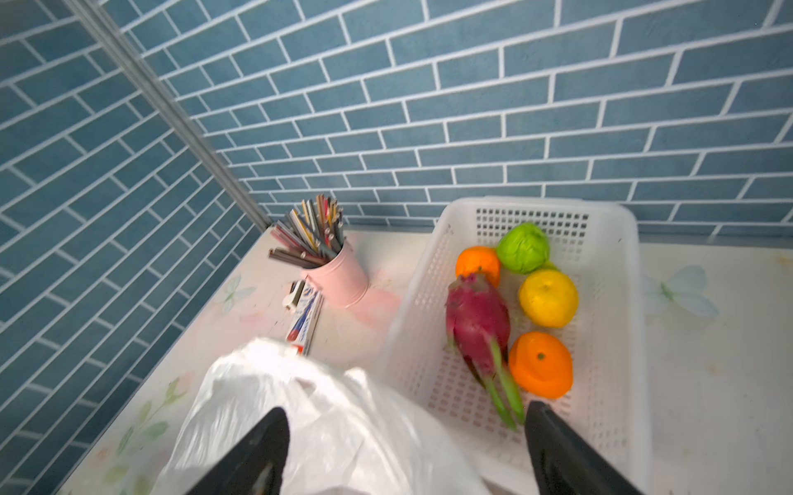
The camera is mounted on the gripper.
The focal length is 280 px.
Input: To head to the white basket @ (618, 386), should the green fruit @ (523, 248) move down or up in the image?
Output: Down
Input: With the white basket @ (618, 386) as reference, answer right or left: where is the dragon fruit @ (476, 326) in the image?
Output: Left
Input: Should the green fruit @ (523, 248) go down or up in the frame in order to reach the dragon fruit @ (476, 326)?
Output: Down
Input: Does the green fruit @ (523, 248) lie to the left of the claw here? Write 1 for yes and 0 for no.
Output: 0
